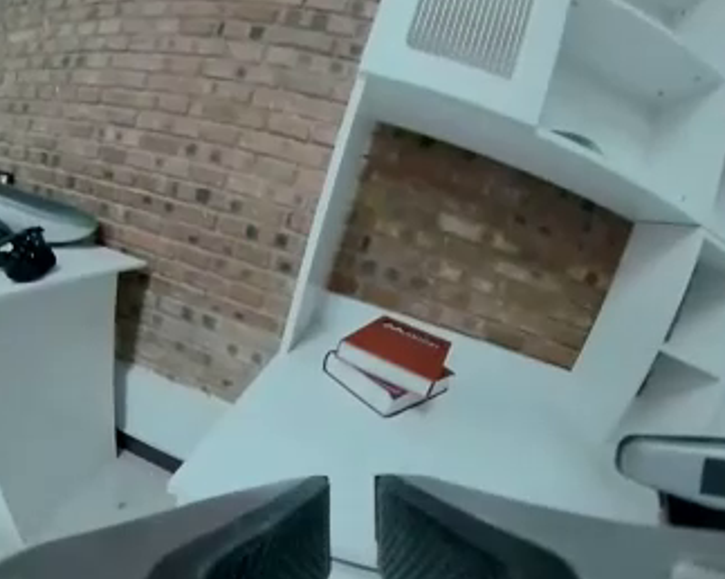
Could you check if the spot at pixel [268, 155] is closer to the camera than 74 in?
Yes
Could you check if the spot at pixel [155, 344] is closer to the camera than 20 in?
No
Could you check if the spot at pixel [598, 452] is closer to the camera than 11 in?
No
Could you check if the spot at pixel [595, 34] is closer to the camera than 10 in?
No
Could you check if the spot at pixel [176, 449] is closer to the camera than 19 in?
No
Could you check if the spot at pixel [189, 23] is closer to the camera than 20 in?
No
